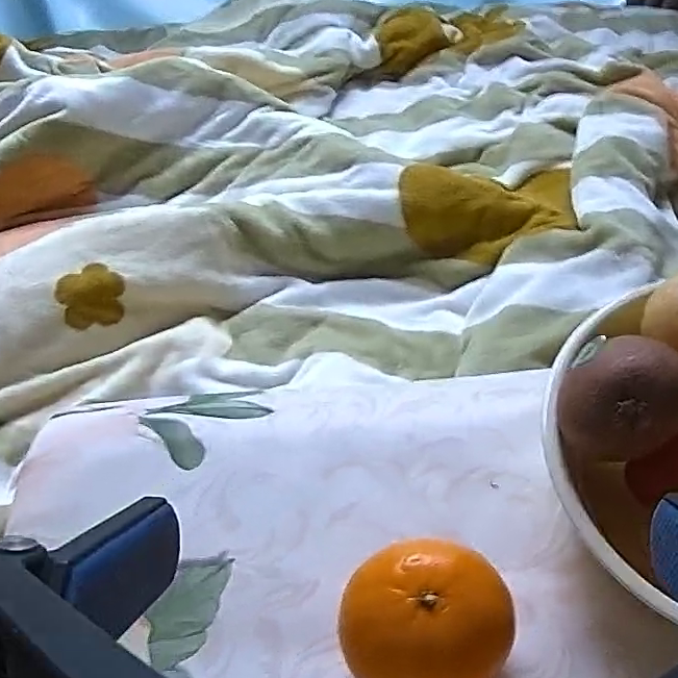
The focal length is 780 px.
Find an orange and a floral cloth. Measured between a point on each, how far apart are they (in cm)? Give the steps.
Orange: pixel (427, 623), depth ≈ 22.6 cm
Floral cloth: pixel (310, 467), depth ≈ 32.7 cm
Offset across the image ≈ 5.7 cm
Depth offset = 32.7 - 22.6 = 10.1 cm
Straight-line distance = √(offset across the image² + depth offset²) = √(5.7² + 10.1²) = 11.6 cm
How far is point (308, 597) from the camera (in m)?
0.28
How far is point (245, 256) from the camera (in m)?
0.70
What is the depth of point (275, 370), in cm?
62.1
